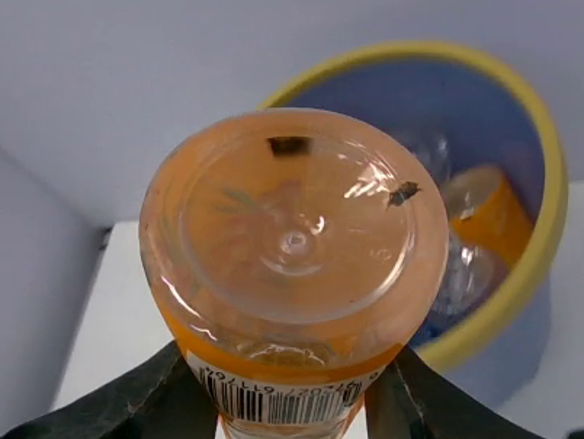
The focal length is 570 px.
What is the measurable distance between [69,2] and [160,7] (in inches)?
3.32

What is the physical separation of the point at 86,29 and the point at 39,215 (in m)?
0.38

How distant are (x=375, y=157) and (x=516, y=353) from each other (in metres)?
0.35

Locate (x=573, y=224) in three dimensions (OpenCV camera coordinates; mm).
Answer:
(284, 5, 563)

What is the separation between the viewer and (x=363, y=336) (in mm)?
87

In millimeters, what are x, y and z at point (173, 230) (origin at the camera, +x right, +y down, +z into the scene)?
(-19, 2, 93)

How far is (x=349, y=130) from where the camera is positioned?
0.10m

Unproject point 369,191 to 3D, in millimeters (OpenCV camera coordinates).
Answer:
(13, -5, 99)

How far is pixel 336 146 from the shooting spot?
103 mm

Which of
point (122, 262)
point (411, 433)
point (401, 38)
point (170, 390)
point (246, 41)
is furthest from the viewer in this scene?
point (122, 262)

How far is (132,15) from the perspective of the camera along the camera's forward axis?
50.7 cm

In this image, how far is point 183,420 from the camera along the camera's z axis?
9.7 centimetres

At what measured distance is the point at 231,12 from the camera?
48.1cm

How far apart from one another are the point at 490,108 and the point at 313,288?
1.073 feet

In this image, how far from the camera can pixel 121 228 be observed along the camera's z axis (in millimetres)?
874

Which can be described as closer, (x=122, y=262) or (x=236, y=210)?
(x=236, y=210)

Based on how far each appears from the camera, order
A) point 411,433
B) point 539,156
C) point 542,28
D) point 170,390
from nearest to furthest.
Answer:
point 411,433 → point 170,390 → point 539,156 → point 542,28

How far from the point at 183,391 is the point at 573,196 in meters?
0.57

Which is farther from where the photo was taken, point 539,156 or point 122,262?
point 122,262

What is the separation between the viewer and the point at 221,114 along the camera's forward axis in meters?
0.60

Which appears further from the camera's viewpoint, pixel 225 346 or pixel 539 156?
pixel 539 156

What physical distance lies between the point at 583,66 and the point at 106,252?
677 mm

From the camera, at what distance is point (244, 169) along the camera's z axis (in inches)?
3.95
